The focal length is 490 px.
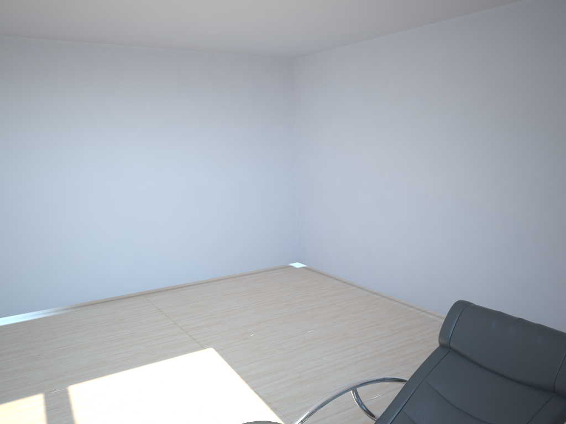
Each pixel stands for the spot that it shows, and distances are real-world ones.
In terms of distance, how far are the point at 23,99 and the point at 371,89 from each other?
3.73 metres

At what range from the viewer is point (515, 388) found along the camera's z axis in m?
2.29

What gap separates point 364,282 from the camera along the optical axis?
601 centimetres

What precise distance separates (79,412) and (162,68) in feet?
12.9

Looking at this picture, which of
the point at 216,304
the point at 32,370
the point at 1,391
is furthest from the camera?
the point at 216,304

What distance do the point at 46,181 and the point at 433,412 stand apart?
4.57 m

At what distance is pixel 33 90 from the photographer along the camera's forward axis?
511cm

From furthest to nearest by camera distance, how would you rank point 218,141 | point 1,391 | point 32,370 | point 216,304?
point 218,141, point 216,304, point 32,370, point 1,391

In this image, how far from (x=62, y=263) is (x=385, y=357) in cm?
364

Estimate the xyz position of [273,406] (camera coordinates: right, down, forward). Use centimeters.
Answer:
(-7, 137, 346)

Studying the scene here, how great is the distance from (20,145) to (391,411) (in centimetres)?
454

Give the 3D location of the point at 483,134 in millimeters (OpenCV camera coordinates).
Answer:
(1813, -701, 4424)

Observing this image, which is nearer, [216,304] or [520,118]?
[520,118]

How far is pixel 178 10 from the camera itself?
407 cm

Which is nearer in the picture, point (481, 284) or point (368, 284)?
point (481, 284)

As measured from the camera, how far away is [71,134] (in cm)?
536

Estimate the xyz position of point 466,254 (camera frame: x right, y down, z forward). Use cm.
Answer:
(176, 41, 471)

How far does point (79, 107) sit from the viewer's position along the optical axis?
212 inches

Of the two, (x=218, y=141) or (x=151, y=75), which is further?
(x=218, y=141)

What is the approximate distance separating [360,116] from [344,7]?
1.82 metres

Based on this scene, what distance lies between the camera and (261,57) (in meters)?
6.50

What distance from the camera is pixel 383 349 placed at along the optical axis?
434cm

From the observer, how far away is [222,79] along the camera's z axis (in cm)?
624
